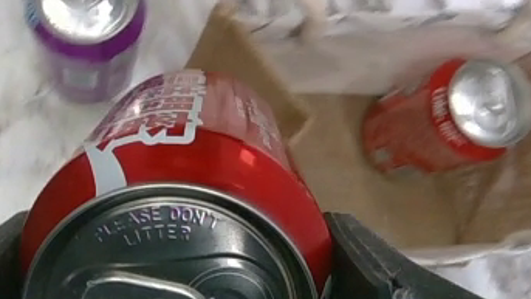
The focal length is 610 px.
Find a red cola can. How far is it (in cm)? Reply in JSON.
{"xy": [474, 107], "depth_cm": 34.8}
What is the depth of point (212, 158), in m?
0.114
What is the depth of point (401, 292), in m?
0.093
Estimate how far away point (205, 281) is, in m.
0.109
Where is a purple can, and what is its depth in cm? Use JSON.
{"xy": [85, 6], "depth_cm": 31.6}
